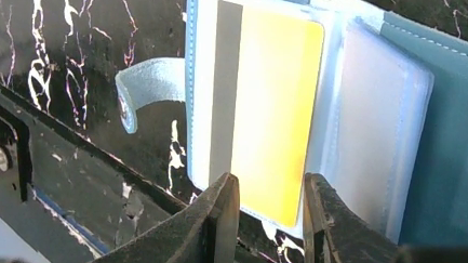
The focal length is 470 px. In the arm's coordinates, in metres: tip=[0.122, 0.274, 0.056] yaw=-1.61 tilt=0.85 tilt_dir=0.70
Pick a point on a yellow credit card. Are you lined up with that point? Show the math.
Yellow credit card: pixel (280, 50)
Where the gripper would land, going straight down: (327, 154)
Gap right in the image ≈ -0.017 m
Gap up in the image ≈ 0.037 m
Image right, in the arm's axes = (cos(yaw), sin(yaw)) = (cos(-1.61), sin(-1.61)) = (-0.039, -0.999)
Image up, in the arm's axes = (-sin(yaw), cos(yaw)) = (0.999, -0.039)
Move = gap right · image right + gap up · image up = -0.017 · (-0.039, -0.999) + 0.037 · (0.999, -0.039) = (0.038, 0.016) m
Goal = tip + move = (0.122, 0.274) + (0.038, 0.016) = (0.160, 0.290) m
Length of the move = √(0.038² + 0.016²) = 0.041 m
Lined up (within 0.02 m)? 0.041 ≥ 0.02, so no
